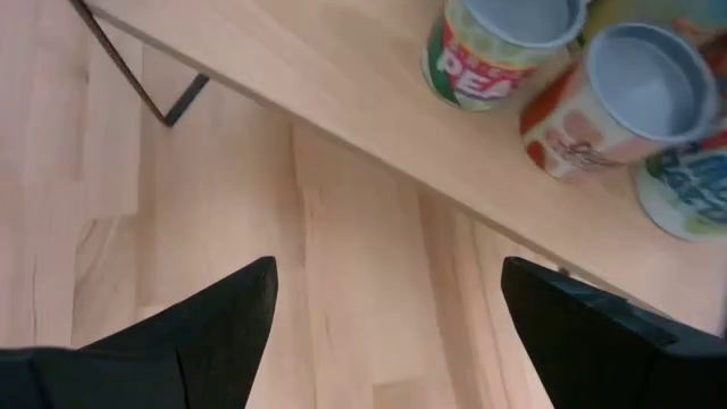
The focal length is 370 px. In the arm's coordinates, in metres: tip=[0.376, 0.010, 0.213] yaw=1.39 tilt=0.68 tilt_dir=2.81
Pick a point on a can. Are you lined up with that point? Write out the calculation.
Can: at (629, 103)
Spot straight below the gripper: (342, 306)
Gap right in the image ~ 0.115 m
Gap up in the image ~ 0.079 m
Image right, in the arm's axes = (cos(yaw), sin(yaw)) = (cos(1.39), sin(1.39)) = (0.180, 0.984)
Image up, in the arm's axes = (-sin(yaw), cos(yaw)) = (-0.984, 0.180)
Move = gap right * image right + gap up * image up = 0.115 * (0.180, 0.984) + 0.079 * (-0.984, 0.180) = (-0.057, 0.127) m
New position = tip + move = (0.376, 0.010) + (-0.057, 0.127) = (0.319, 0.137) m
Length of the move = sqrt((-0.057)**2 + 0.127**2) = 0.139 m
Lined up (within 0.02 m)? 0.139 >= 0.02, so no
